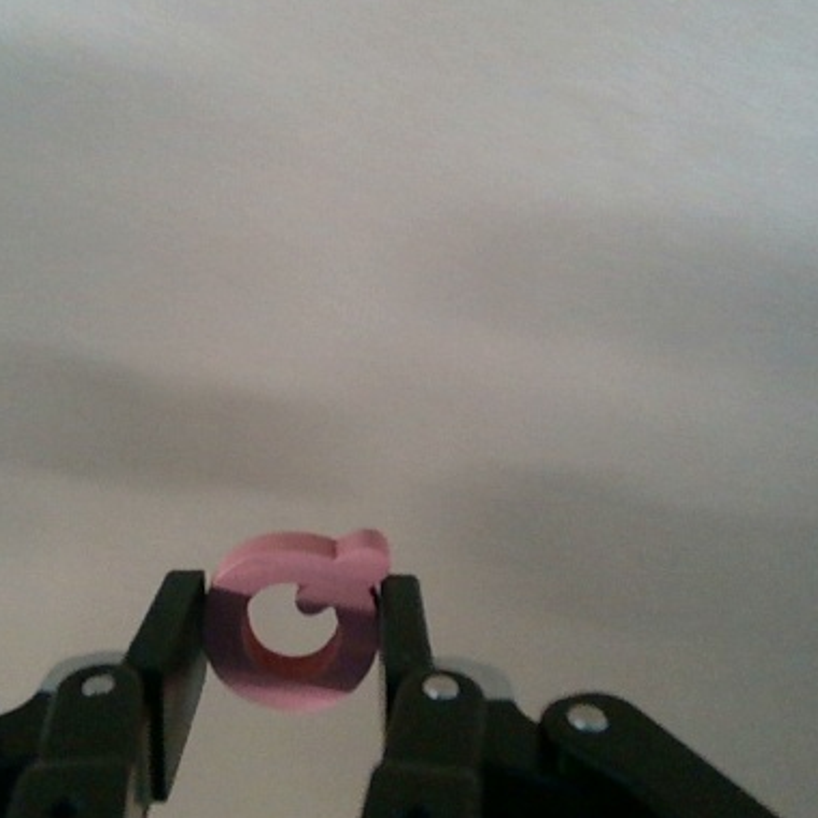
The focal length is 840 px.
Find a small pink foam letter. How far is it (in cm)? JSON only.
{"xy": [287, 567], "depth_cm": 14.8}
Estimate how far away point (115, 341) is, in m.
0.241
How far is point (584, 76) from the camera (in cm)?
21.5
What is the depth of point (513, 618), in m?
0.259
